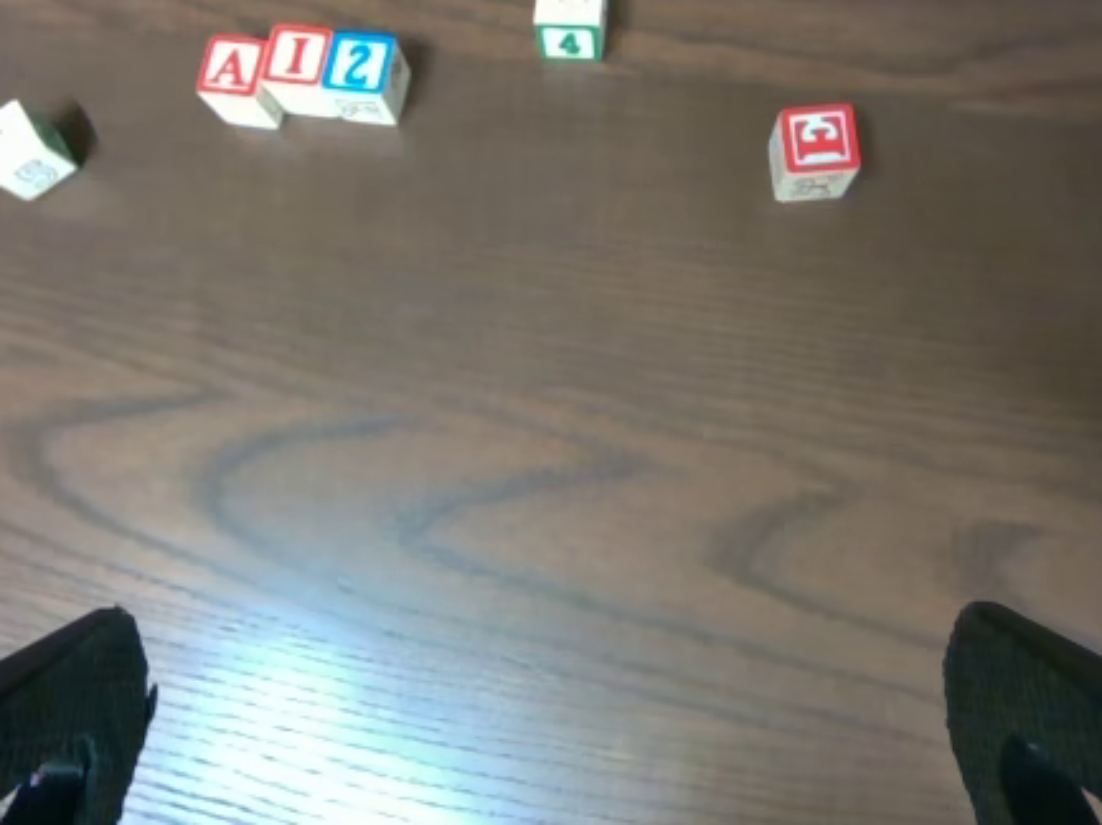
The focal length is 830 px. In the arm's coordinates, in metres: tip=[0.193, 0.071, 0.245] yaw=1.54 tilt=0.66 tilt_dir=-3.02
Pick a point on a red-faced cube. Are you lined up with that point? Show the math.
Red-faced cube: at (245, 105)
Where the gripper would land if lowered straight down: (607, 588)
Offset right in the image ≈ -0.165 m
Offset up in the image ≈ 0.219 m
Image right, in the arm's axes = (cos(yaw), sin(yaw)) = (cos(1.54), sin(1.54)) = (0.031, 1.000)
Image up, in the arm's axes = (-sin(yaw), cos(yaw)) = (-1.000, 0.031)
Move = offset right × image right + offset up × image up = -0.165 × (0.031, 1.000) + 0.219 × (-1.000, 0.031) = (-0.224, -0.158) m
Target = tip + move = (0.193, 0.071) + (-0.224, -0.158) = (-0.031, -0.087) m
Distance to move = √((-0.224)² + (-0.158)²) = 0.274 m
Lined up (within 0.02 m)? 0.274 ≥ 0.02, so no
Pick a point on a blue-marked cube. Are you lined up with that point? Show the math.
Blue-marked cube: at (369, 72)
Where the gripper would land if lowered straight down: (607, 588)
Offset right in the image ≈ -0.101 m
Offset up in the image ≈ 0.225 m
Image right, in the arm's axes = (cos(yaw), sin(yaw)) = (cos(1.54), sin(1.54)) = (0.031, 1.000)
Image up, in the arm's axes = (-sin(yaw), cos(yaw)) = (-1.000, 0.031)
Move = offset right × image right + offset up × image up = -0.101 × (0.031, 1.000) + 0.225 × (-1.000, 0.031) = (-0.228, -0.094) m
Target = tip + move = (0.193, 0.071) + (-0.228, -0.094) = (-0.035, -0.023) m
Distance to move = √((-0.228)² + (-0.094)²) = 0.247 m
Lined up (within 0.02 m)? 0.247 ≥ 0.02, so no
